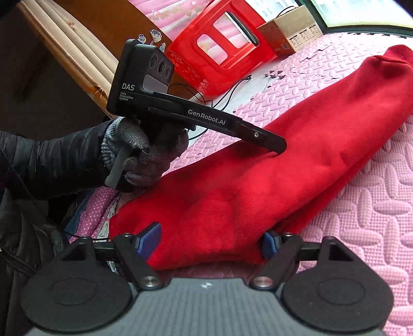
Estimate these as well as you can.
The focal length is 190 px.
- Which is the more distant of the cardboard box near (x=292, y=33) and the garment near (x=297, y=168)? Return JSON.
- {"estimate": "cardboard box"}
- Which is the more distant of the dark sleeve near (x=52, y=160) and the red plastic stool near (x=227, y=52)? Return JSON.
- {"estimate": "red plastic stool"}
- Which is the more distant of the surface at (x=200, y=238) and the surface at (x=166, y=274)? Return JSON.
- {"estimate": "surface at (x=166, y=274)"}
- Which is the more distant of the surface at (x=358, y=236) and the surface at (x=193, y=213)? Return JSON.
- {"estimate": "surface at (x=193, y=213)"}
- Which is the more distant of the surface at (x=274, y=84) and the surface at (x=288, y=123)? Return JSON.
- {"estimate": "surface at (x=274, y=84)"}
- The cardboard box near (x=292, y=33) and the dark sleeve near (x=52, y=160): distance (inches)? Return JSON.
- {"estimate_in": 29.1}
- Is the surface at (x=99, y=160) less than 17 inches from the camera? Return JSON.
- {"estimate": true}
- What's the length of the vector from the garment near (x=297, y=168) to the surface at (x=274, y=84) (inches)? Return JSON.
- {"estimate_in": 13.5}
